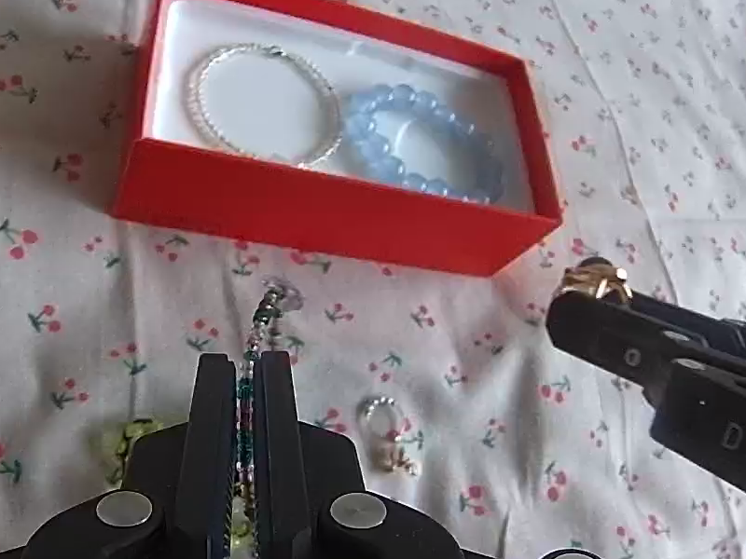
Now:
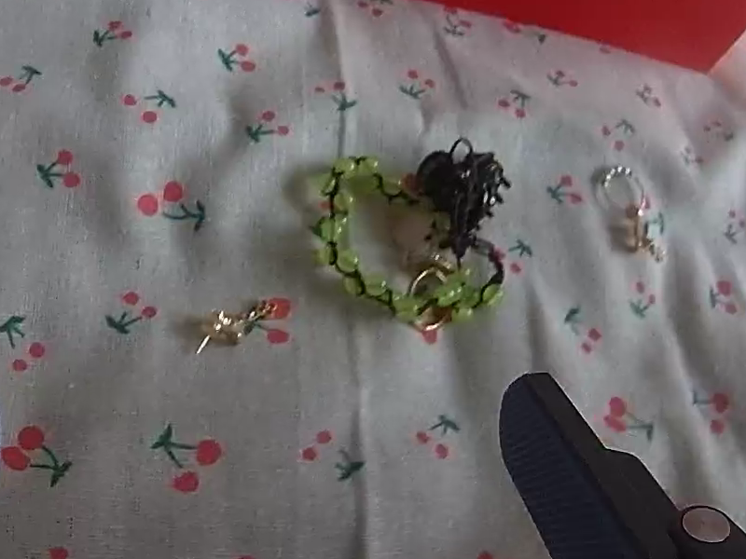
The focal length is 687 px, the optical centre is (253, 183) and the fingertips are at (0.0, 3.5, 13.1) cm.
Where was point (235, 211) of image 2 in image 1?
[45, 466]
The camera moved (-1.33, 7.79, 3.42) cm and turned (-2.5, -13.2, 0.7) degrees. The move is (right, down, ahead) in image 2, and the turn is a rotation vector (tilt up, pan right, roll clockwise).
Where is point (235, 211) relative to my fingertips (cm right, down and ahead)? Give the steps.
Match in image 1: (45, 466)
Lens distortion: too large to triangulate
Estimated depth ≈ 18.4 cm
Right of the camera = (x - centre x) * depth / focal length = (235 - 253) * 18.4 / 687 = -0.5 cm
Down from the camera = (y - centre y) * depth / focal length = (211 - 183) * 18.4 / 687 = 0.7 cm
From the fingertips = (right, down, depth) - fingertips = (-0.5, 0.7, 18.4) - (0.0, 3.5, 13.1) = (-0.5, -2.8, 5.3) cm
Between the fingers? no
